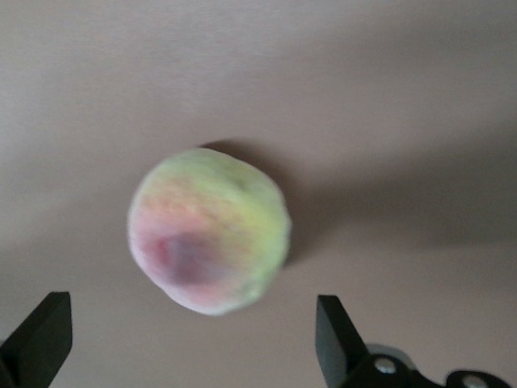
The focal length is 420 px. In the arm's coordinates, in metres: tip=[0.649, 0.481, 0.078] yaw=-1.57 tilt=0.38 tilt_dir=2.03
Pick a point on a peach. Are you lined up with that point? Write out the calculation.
Peach: at (208, 218)
Where the gripper would land: (211, 282)
Error right in the picture ≈ -0.003 m
Error up in the picture ≈ 0.026 m
Picture right, in the arm's axes = (cos(yaw), sin(yaw)) = (cos(-1.57), sin(-1.57)) = (0.001, -1.000)
Picture up, in the arm's axes = (-sin(yaw), cos(yaw)) = (1.000, 0.001)
Move = error right × picture right + error up × picture up = -0.003 × (0.001, -1.000) + 0.026 × (1.000, 0.001) = (0.026, 0.003) m
Goal = tip + move = (0.649, 0.481) + (0.026, 0.003) = (0.675, 0.484) m
Distance to move = √(0.026² + 0.003²) = 0.026 m
Lined up (within 0.02 m)? 0.026 ≥ 0.02, so no
